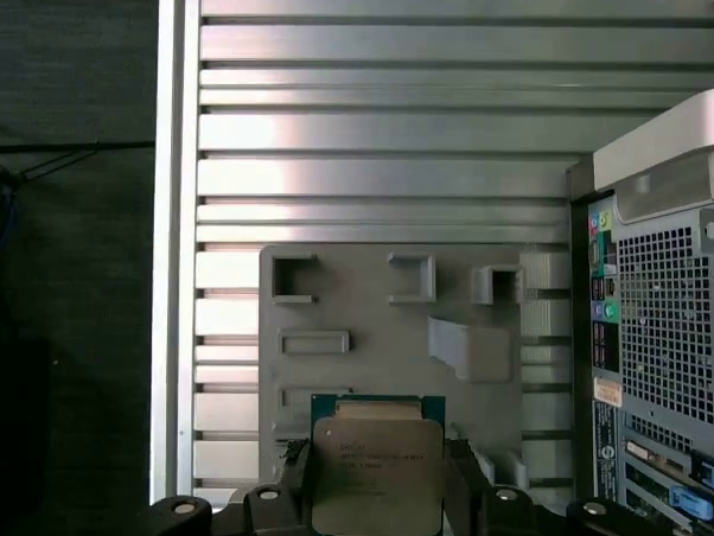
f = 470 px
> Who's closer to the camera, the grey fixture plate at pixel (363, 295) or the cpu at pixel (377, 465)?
the cpu
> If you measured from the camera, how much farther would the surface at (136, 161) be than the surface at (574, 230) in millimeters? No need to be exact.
861 millimeters
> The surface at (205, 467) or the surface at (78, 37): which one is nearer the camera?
the surface at (205, 467)
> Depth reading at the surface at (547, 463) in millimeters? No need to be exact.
393 millimeters
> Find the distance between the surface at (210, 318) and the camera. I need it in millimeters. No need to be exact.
397 millimeters
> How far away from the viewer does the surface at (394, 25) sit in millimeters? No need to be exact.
414 millimeters
